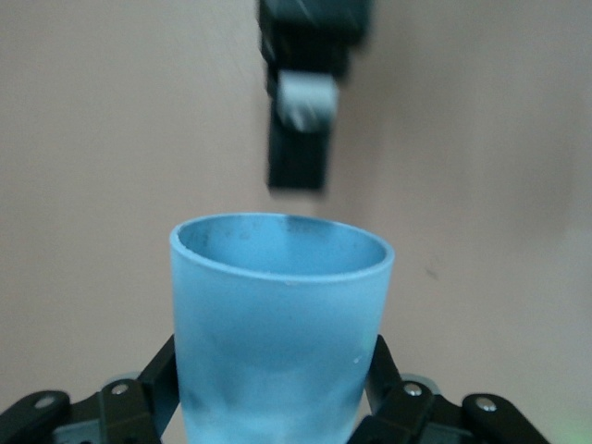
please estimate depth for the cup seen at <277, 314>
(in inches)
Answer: 3.7
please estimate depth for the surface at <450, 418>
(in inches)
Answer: 4.1
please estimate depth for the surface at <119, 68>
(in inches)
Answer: 16.7
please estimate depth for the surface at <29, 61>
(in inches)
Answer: 16.6
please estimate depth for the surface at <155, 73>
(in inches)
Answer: 16.8
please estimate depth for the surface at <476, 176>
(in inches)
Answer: 17.8
